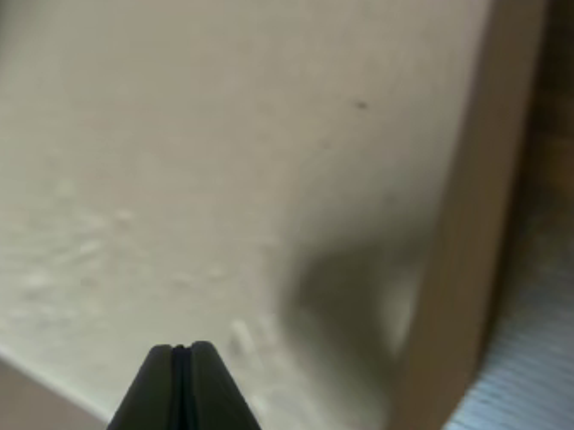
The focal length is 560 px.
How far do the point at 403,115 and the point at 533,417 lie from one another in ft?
0.45

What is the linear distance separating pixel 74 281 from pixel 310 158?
8.2 centimetres

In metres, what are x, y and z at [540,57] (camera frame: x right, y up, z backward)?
(0.086, 0.055, -0.208)

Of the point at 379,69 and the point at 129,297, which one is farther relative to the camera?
the point at 129,297

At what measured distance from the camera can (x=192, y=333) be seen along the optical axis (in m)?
0.14

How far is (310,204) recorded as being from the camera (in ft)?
0.44

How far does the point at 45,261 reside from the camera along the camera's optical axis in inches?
6.62

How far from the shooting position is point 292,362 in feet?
0.44

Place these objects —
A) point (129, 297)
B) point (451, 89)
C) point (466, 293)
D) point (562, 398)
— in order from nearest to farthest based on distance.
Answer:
point (451, 89) → point (129, 297) → point (466, 293) → point (562, 398)

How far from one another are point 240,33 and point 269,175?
0.04m

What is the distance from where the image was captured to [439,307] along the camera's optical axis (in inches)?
5.67

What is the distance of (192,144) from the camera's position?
0.488ft

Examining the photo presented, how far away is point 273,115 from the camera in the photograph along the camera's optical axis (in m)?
0.14

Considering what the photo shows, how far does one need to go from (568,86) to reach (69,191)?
0.558 ft

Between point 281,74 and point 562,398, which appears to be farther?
point 562,398

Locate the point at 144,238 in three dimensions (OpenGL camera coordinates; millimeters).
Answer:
(-40, -7, -153)

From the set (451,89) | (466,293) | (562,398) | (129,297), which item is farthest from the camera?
(562,398)

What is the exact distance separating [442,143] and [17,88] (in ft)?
0.46

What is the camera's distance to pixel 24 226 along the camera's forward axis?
17.3 centimetres

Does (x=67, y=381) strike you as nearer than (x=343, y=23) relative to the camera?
No

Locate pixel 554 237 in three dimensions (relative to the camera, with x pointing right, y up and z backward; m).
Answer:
(0.089, -0.007, -0.208)

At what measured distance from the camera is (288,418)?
13.3 cm

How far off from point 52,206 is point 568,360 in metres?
0.18
